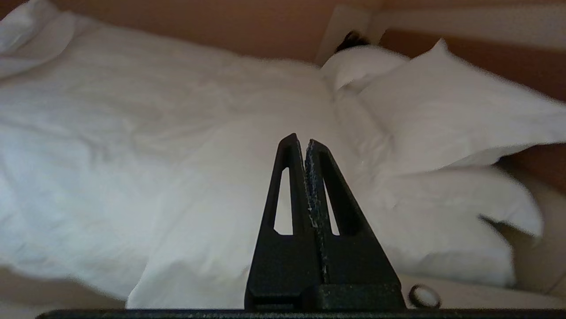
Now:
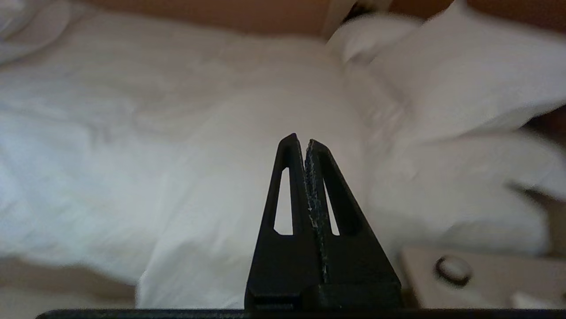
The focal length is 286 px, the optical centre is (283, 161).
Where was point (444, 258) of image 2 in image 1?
[417, 285]
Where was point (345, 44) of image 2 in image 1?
[337, 73]
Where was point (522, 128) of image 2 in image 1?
[494, 166]
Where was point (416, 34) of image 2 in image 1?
[402, 71]
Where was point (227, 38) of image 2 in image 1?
[225, 59]
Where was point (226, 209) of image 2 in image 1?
[216, 232]
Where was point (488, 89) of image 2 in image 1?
[463, 130]
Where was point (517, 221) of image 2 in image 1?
[486, 252]
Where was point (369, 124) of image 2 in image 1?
[356, 153]
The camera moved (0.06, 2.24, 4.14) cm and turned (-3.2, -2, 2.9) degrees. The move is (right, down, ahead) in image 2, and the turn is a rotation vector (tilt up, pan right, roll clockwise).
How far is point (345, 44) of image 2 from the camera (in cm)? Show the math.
Match in image 1: (337, 73)
Lens distortion: small
Without the rotation = (337, 73) rotated by (3.2, 2, -2.9) degrees = (343, 52)
Parallax in y = 52 − 44 = 8 px, too small to triangulate
Estimated depth ≈ 140.0 cm
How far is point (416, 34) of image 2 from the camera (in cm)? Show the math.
Match in image 1: (402, 71)
Lens distortion: small
Without the rotation = (402, 71) rotated by (3.2, 2, -2.9) degrees = (411, 45)
Parallax in y = 45 − 34 = 11 px
Pixels from centre = 45 − 161 = -116 px
Depth = (focal length × move down − pixels from centre × move ahead) / parallax = (286 × 2.24 − (-116) × 4.14) / 11 = (640.64 − (-480.24)) / 11 = 1120.88 / 11 = 101.9 cm
